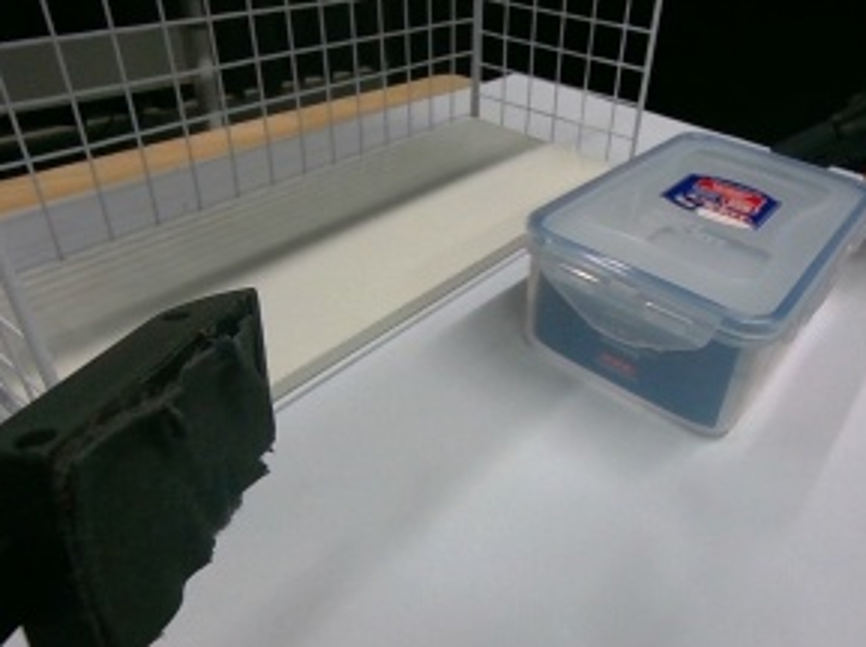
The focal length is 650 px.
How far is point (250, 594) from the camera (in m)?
0.210
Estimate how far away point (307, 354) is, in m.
0.293
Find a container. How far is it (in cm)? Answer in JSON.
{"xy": [702, 256], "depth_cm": 29.6}
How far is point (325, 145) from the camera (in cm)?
49.0
